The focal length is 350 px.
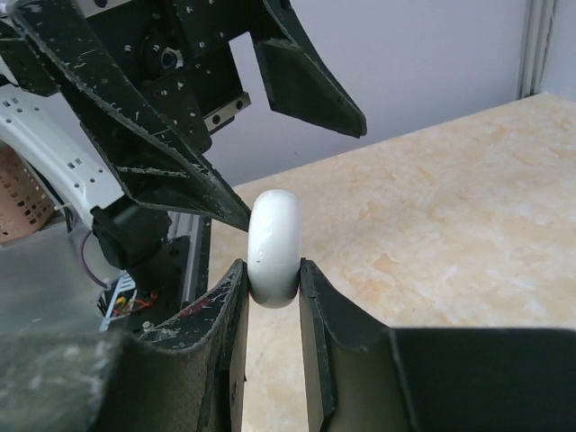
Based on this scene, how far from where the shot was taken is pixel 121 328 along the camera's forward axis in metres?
0.474

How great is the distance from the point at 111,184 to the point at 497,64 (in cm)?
76.6

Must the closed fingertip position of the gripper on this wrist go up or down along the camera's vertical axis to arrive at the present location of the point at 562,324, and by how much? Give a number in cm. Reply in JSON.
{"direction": "down", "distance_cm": 8.1}

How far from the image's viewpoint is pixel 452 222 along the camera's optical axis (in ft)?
1.574

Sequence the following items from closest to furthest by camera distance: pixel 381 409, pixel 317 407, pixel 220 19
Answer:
pixel 381 409
pixel 317 407
pixel 220 19

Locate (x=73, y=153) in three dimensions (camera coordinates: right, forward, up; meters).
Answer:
(-0.268, 0.436, 0.082)

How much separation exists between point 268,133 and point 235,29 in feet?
1.804

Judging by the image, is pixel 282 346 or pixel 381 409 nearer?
pixel 381 409

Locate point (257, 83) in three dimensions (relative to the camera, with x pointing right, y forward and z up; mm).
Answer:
(-59, 687, 265)

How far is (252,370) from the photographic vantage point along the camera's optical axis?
381mm

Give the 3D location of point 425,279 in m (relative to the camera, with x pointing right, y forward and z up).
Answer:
(0.163, 0.417, -0.072)

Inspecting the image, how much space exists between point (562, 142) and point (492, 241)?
268 millimetres

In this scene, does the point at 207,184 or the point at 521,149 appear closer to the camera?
the point at 207,184

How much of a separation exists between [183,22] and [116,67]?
5.4 centimetres

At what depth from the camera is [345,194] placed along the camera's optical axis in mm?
600

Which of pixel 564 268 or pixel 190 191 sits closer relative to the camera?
pixel 190 191

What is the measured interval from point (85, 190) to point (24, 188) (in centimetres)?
45.8

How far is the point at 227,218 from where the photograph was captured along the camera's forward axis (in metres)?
0.161

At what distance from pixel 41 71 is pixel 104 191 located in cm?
30.0

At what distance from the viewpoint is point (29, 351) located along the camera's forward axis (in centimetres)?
3.3

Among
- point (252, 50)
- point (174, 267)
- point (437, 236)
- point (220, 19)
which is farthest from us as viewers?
point (252, 50)

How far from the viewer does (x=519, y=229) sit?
1.442ft

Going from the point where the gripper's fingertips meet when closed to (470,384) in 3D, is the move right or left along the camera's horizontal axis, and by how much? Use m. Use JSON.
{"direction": "right", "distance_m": 0.020}

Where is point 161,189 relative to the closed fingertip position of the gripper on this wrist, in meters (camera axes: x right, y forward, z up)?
(-0.064, 0.040, 0.036)

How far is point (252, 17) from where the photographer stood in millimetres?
198

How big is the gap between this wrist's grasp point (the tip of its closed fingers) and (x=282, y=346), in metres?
0.275

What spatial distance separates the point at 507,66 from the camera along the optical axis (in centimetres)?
72.8
